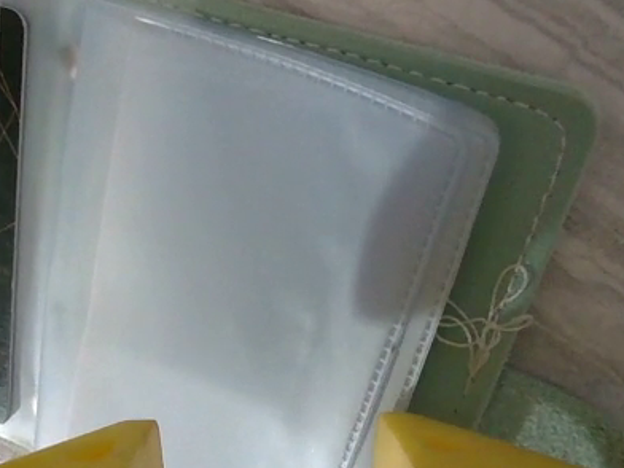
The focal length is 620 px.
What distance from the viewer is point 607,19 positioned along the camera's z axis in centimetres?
8.0

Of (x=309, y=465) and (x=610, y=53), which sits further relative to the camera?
(x=309, y=465)

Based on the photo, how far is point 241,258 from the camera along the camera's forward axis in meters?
0.101

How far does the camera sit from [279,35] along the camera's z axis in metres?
0.092

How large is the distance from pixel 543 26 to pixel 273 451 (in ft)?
0.265

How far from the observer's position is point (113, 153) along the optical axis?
0.106 meters

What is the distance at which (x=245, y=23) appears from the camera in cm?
9.3

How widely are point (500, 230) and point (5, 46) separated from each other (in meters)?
0.086

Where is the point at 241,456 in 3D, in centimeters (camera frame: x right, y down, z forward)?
(-1.3, 4.0, 11.4)

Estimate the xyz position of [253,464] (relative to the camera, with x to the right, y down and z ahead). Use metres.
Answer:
(-0.011, 0.042, 0.114)

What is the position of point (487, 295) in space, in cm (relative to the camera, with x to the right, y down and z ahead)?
(2.6, 0.9, 9.5)

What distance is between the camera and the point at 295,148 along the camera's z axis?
92 millimetres

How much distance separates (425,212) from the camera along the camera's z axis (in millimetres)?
90

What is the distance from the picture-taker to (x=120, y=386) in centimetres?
11.9

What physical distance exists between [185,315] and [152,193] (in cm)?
2.2

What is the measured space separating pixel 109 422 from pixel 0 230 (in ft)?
0.143

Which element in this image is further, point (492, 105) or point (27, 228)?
point (27, 228)

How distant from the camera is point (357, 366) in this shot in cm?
10.1

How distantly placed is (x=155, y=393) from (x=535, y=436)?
2.58 inches

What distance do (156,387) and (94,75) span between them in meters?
0.058

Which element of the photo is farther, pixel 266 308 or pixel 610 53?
pixel 266 308
